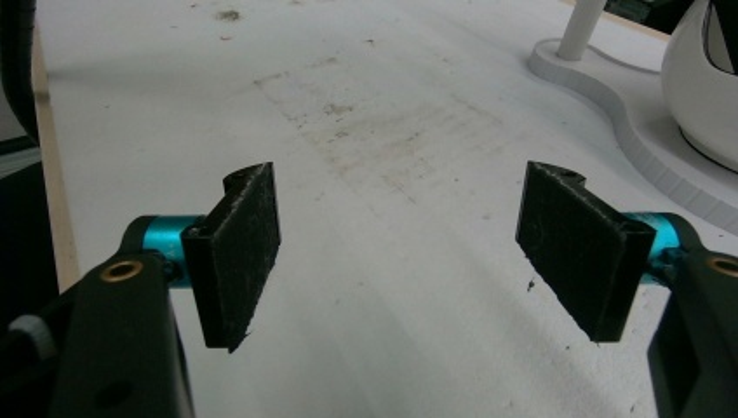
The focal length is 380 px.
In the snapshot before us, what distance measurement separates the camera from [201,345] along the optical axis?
0.16m

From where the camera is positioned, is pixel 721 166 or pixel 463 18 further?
pixel 463 18

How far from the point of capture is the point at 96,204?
0.21 metres

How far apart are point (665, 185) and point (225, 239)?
25.1 centimetres

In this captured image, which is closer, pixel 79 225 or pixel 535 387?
pixel 535 387

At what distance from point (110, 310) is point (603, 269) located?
92 millimetres

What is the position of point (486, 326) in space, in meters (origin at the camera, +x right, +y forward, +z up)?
(0.052, 0.166, -0.052)

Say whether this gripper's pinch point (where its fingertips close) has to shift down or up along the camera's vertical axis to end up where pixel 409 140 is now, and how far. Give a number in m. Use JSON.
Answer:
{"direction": "up", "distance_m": 0.052}

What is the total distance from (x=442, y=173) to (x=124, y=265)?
0.19 m

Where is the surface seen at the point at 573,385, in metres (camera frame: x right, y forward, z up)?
(0.082, 0.150, -0.071)

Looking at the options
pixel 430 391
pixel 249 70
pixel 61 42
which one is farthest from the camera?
pixel 61 42

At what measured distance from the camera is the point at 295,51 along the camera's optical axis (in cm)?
33.8

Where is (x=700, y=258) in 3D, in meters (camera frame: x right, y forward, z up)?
(0.063, 0.071, -0.009)

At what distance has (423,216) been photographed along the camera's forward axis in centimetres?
20.8

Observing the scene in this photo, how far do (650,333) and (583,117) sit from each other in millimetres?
168

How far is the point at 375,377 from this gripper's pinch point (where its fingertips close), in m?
0.07

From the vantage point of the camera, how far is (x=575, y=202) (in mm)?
87

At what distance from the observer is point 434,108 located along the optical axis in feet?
0.92

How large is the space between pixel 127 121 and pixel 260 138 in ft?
0.33

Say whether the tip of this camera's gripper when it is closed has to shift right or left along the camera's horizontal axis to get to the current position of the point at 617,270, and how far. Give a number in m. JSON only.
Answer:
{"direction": "right", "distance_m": 0.041}

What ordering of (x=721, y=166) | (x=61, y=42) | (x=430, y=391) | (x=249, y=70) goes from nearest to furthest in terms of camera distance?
(x=430, y=391) < (x=721, y=166) < (x=249, y=70) < (x=61, y=42)

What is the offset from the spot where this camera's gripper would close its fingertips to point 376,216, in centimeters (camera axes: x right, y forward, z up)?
(-0.4, 9.6, 0.2)

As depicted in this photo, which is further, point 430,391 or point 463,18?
point 463,18

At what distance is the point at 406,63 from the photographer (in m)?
0.33

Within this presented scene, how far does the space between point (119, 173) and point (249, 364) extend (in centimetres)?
15.4

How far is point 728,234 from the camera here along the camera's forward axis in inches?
7.99

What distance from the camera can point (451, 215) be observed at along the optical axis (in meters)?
0.21
